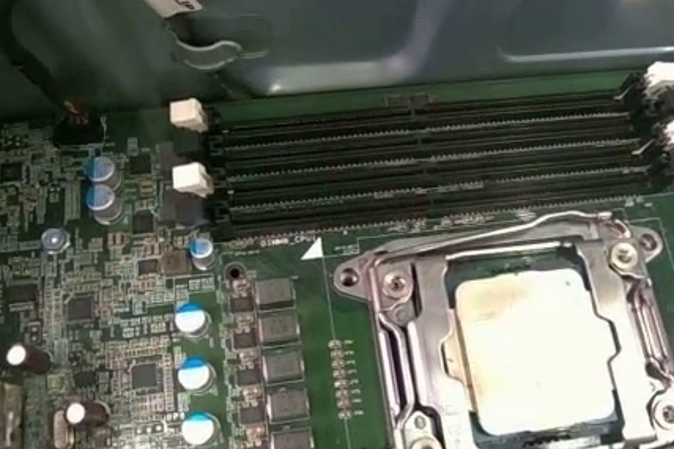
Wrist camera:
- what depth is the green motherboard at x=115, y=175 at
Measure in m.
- I'd say 0.183 m.
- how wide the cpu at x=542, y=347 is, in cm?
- It's about 4.6 cm across.
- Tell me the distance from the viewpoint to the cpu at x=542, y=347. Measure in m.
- It's 0.175 m away.
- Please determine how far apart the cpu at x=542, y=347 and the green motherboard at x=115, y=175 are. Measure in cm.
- 13.3 cm or so.
